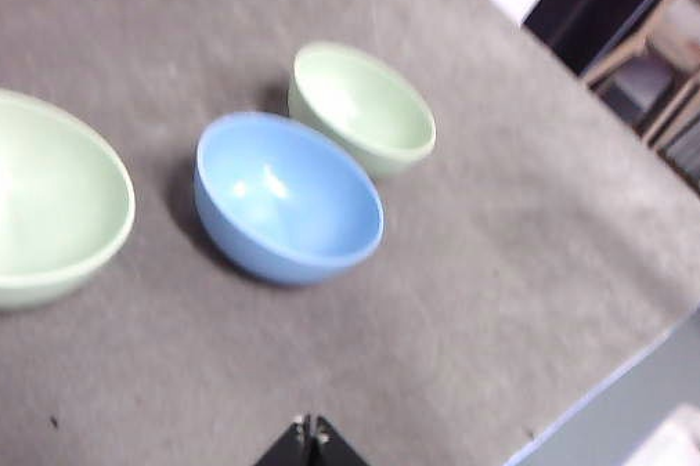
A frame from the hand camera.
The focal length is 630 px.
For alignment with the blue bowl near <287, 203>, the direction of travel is left.
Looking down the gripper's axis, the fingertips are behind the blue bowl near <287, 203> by 36.5cm.
